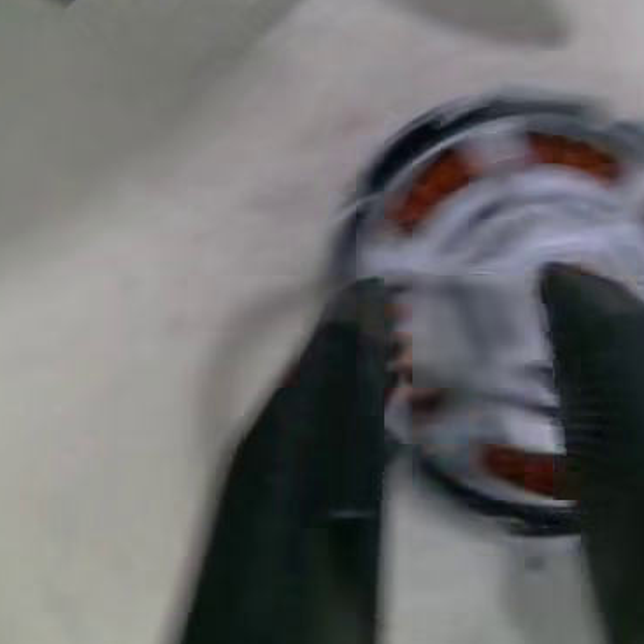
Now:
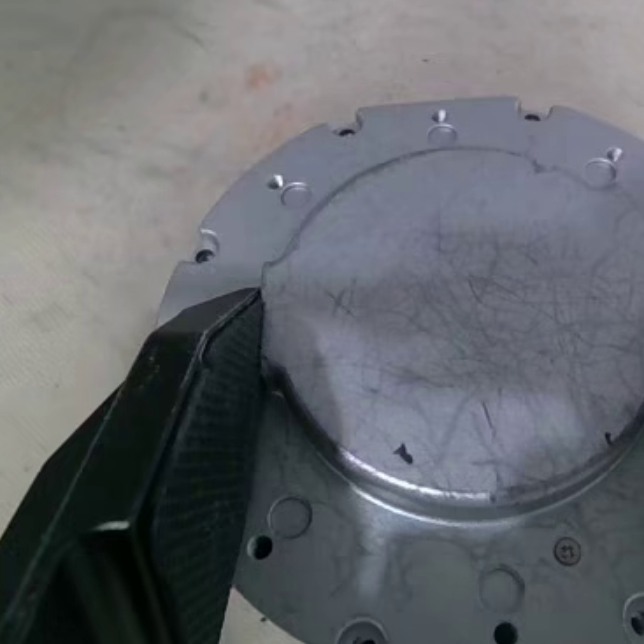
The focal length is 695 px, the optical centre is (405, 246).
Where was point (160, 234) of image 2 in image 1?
[276, 282]
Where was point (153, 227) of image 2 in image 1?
[270, 276]
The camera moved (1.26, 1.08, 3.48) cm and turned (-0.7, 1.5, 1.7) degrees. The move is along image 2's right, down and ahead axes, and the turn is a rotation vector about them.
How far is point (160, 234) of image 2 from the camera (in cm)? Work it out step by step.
In image 1: (276, 282)
Lens distortion: small
Without the rotation = (276, 282) rotated by (0.7, -1.5, -1.7) degrees = (258, 278)
Parallax in x = 258 - 160 = 98 px
Pixels from centre = 258 - 405 = -147 px
Depth = (focal length · move right - pixels from centre · move ahead) / parallax = (695 · 1.26 - (-147) · 3.48) / 98 = (875.7 - (-511.56)) / 98 = 1387.26 / 98 = 14.2 cm
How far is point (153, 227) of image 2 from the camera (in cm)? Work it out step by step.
In image 1: (270, 276)
Lens distortion: small
Without the rotation = (270, 276) rotated by (0.7, -1.5, -1.7) degrees = (252, 272)
Parallax in x = 252 - 153 = 99 px
Pixels from centre = 252 - 405 = -153 px
Depth = (focal length · move right - pixels from centre · move ahead) / parallax = (695 · 1.26 - (-153) · 3.48) / 99 = (875.7 - (-532.44)) / 99 = 1408.14 / 99 = 14.2 cm
